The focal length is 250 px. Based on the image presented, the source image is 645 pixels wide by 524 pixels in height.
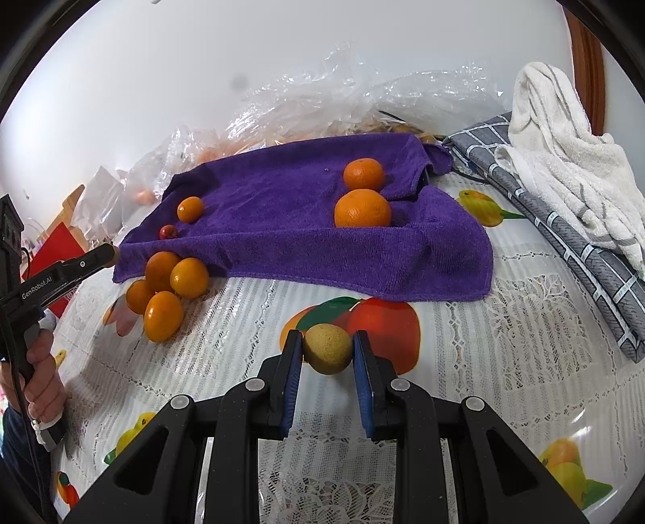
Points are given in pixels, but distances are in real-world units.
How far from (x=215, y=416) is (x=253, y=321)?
0.324ft

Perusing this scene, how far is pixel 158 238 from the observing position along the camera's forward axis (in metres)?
0.253

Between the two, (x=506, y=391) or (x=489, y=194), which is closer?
(x=506, y=391)

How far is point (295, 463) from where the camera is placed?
0.095m

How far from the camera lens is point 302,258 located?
0.164 m

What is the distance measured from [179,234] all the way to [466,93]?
392 mm

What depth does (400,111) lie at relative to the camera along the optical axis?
0.271 meters

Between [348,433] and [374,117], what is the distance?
347 mm

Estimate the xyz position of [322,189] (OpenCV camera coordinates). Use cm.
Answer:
(-0.5, -9.2, 25.5)

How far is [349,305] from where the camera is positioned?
15.4 centimetres

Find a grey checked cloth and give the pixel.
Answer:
(564,241)

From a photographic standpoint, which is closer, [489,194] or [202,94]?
[489,194]

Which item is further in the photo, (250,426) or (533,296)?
(533,296)

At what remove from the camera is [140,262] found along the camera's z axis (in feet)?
0.725

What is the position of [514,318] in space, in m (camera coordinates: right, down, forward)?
(0.115, 0.027, 0.119)

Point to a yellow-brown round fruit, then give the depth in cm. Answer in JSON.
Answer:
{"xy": [327, 348], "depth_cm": 10.7}

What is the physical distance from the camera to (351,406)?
0.368ft

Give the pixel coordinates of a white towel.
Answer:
(564, 153)

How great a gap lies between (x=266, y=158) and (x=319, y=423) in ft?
1.087

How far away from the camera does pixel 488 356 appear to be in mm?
110
